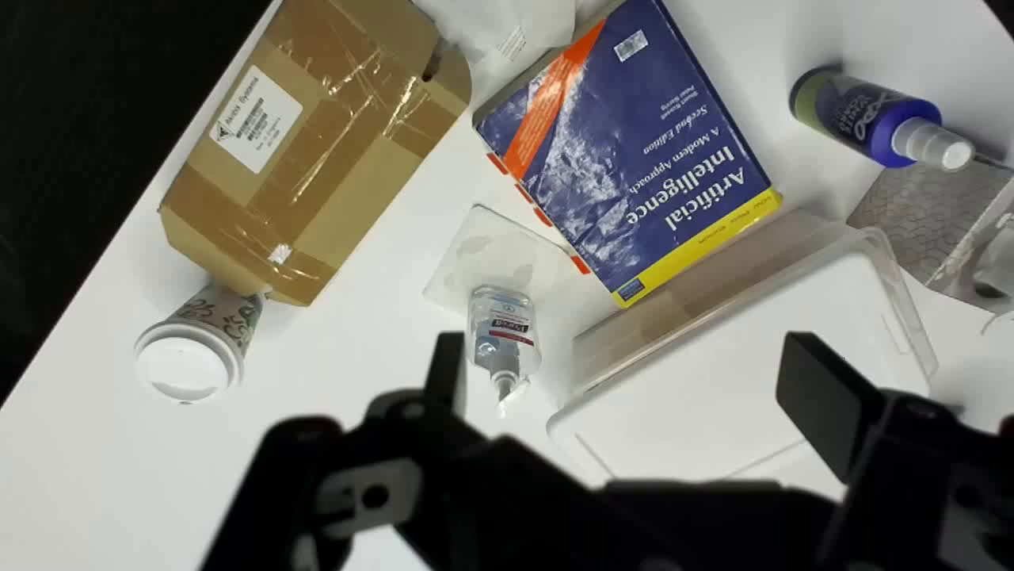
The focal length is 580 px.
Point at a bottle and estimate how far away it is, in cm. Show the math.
Pixel: (878, 120)
Opposite edges: (871, 157), (893, 91)
Size in the image = √((893 - 871)² + (157 - 91)²) = 70 px
Actual size ≈ 5.1 cm
Distance from the camera = focal length × actual size / size in the image = 580 × 5.1 / 70 = 42.3 cm
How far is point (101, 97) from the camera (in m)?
1.26
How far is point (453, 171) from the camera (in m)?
0.57
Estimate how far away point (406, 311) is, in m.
0.65
